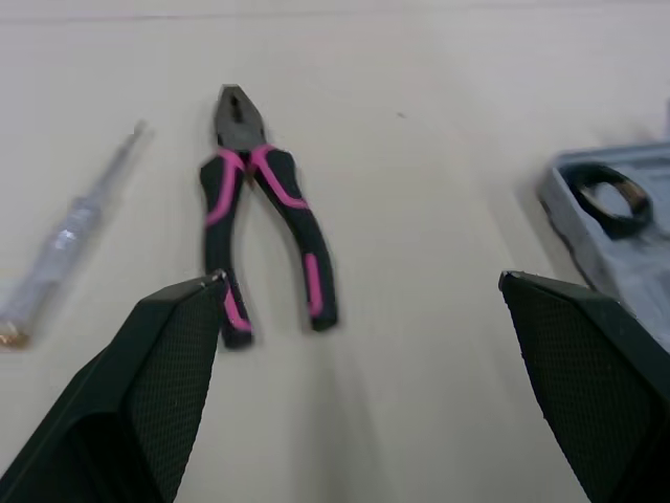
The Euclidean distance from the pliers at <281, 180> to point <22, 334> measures 0.13 metres.
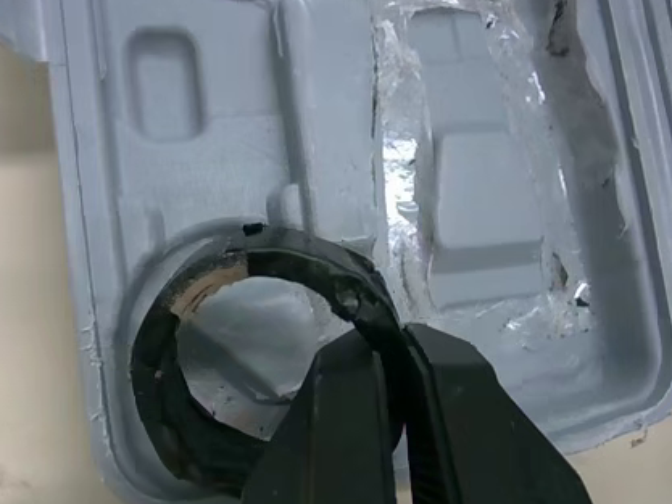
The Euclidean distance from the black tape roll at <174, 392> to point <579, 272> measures 0.10 metres.
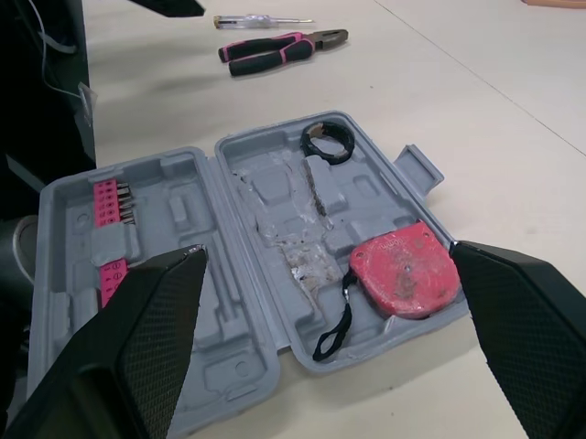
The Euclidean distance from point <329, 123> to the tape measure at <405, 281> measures 0.16 metres.
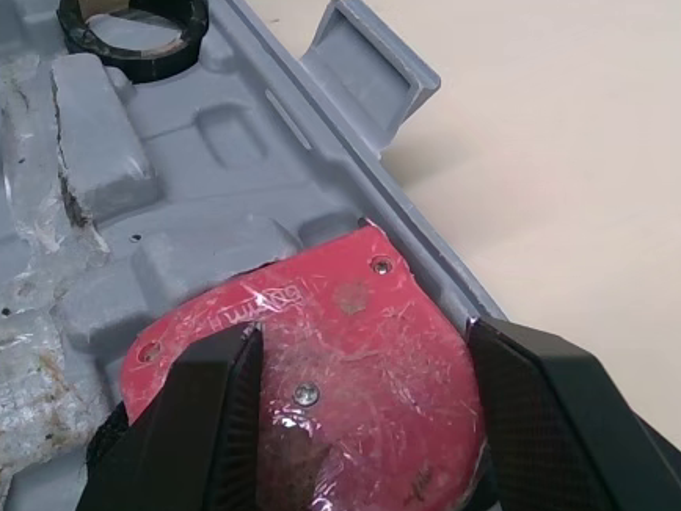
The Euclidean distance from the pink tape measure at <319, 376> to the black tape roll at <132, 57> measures 0.12 metres.
